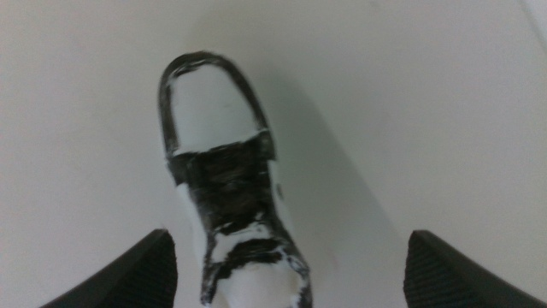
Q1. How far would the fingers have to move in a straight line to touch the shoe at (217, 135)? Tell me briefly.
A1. 3.0 inches away.

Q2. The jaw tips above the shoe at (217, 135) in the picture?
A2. No.

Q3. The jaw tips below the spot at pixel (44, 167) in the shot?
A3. Yes.

